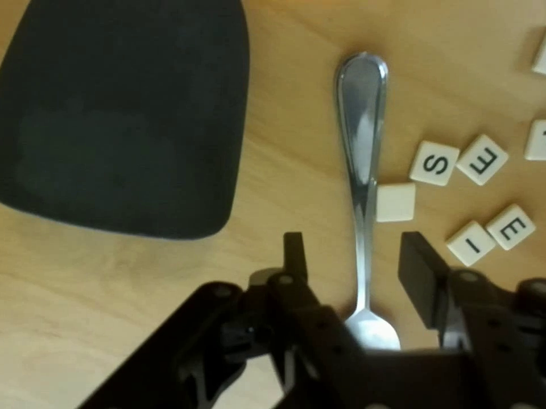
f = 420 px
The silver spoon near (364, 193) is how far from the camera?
about 0.200 metres
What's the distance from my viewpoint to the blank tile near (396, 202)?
about 0.200 metres
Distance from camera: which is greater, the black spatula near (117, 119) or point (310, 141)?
point (310, 141)
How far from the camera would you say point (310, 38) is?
about 0.176 metres
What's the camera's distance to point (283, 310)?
about 0.107 metres
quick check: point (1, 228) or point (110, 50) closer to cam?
point (110, 50)
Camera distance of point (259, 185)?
about 0.199 metres
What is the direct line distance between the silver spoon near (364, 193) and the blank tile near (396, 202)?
about 0.016 metres
